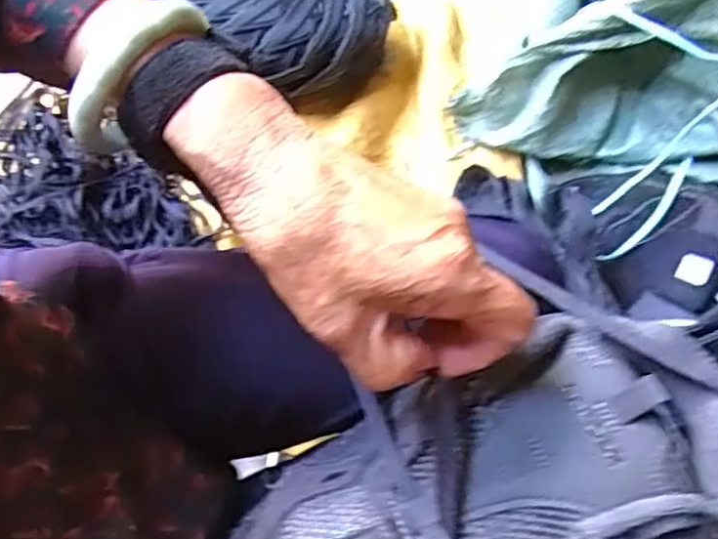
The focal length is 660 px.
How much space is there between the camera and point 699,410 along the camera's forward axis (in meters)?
0.323

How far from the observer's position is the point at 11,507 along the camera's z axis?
9.65 inches

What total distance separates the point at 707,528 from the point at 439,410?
0.107 metres

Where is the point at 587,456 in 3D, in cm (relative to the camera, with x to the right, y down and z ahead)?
(9.1, 7.4, 29.6)

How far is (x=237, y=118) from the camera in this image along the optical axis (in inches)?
9.43

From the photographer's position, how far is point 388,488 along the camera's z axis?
0.315 meters

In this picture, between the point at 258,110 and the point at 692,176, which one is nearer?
the point at 258,110

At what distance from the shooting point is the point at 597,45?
772 mm

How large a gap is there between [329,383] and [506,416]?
108 mm

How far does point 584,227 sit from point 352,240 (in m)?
0.509

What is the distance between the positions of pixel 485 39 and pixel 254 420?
0.749 metres

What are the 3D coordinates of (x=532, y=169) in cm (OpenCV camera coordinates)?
(21.0, -12.7, 83.0)

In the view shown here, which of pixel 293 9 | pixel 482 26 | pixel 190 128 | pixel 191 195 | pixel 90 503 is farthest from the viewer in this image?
pixel 482 26

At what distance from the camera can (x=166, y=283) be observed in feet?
1.271

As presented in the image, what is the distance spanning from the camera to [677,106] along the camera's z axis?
0.865 meters

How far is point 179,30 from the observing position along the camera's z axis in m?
0.242

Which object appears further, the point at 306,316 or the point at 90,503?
the point at 90,503

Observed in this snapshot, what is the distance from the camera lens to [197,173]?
243 mm

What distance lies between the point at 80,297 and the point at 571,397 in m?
0.257

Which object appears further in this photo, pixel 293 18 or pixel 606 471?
pixel 293 18

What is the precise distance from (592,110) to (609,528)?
672 mm

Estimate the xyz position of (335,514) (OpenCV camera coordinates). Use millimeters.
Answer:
(-13, 107, 315)

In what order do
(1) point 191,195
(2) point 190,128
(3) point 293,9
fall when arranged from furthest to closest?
(1) point 191,195 → (3) point 293,9 → (2) point 190,128
